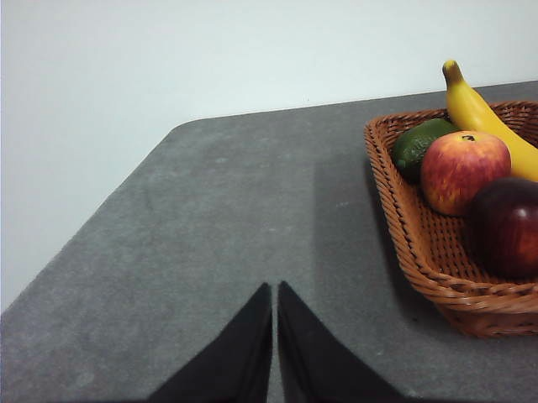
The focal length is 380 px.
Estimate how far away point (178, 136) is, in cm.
70.6
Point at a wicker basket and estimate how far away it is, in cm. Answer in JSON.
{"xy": [412, 243], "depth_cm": 23.9}
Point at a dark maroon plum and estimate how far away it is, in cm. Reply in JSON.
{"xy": [506, 227], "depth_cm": 24.8}
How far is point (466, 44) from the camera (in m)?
0.651
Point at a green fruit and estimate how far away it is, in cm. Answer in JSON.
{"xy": [422, 145], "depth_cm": 37.0}
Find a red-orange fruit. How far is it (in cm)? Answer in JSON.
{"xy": [462, 170], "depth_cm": 30.7}
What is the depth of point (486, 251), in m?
0.263
